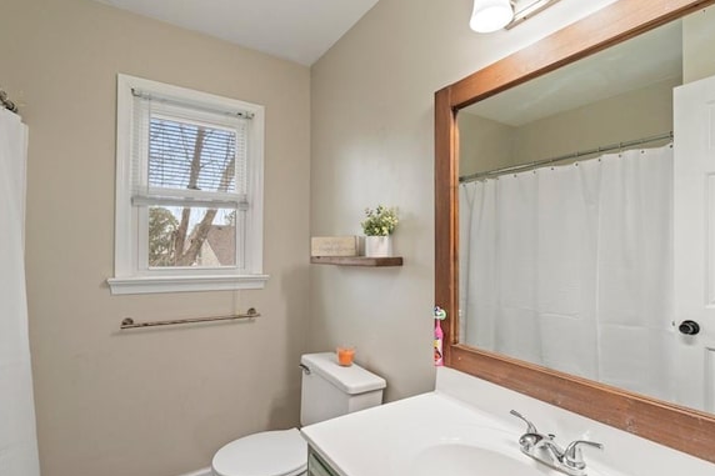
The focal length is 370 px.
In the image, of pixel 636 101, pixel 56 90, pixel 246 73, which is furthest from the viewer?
pixel 246 73

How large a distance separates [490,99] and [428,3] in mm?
555

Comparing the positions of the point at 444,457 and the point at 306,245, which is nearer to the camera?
the point at 444,457

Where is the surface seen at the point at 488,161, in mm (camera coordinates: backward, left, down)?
(-1194, -421, -244)

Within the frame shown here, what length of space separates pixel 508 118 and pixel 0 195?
1676mm

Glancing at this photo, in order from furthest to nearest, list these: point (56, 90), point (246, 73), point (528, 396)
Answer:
point (246, 73) > point (56, 90) > point (528, 396)

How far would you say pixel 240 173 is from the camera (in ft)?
7.05

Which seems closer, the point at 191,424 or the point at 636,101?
the point at 636,101

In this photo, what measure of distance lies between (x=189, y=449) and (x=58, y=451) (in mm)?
556

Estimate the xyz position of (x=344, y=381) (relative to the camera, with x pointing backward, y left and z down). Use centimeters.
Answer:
(-153, 5, 60)

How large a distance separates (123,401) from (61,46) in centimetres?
166

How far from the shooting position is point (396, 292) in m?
1.56

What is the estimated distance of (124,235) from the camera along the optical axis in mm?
1800

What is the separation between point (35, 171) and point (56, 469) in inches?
51.9

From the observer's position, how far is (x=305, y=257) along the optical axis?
230 centimetres

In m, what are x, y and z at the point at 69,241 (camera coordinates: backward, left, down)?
(-1.68, 1.30, 0.02)

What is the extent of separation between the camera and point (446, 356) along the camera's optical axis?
49.8 inches

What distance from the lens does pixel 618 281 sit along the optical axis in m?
0.87

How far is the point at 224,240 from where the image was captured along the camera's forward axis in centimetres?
210

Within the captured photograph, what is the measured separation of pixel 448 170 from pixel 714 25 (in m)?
0.70

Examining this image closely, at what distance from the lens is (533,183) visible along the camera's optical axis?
107 centimetres

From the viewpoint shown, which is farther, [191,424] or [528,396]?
[191,424]

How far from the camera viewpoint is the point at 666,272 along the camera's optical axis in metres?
0.78
